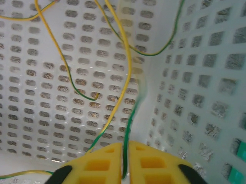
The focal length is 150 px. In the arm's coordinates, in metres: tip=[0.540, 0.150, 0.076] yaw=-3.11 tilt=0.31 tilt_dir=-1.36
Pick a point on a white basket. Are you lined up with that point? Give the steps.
White basket: pixel (200, 88)
Going straight down, the gripper lands at: (127, 123)
Gap right in the picture: about 0.040 m
Gap up in the picture: about 0.039 m
Picture right, in the arm's axes = (cos(yaw), sin(yaw)) = (cos(-3.11), sin(-3.11)) = (-1.000, -0.032)
Picture up, in the arm's axes = (-sin(yaw), cos(yaw)) = (0.032, -1.000)
Move = gap right * picture right + gap up * picture up = 0.040 * (-1.000, -0.032) + 0.039 * (0.032, -1.000) = (-0.039, -0.040) m
Goal = tip + move = (0.540, 0.150) + (-0.039, -0.040) = (0.501, 0.110) m
Length of the move = sqrt((-0.039)^2 + (-0.040)^2) = 0.056 m
Lined up (within 0.02 m)? 0.056 >= 0.02, so no
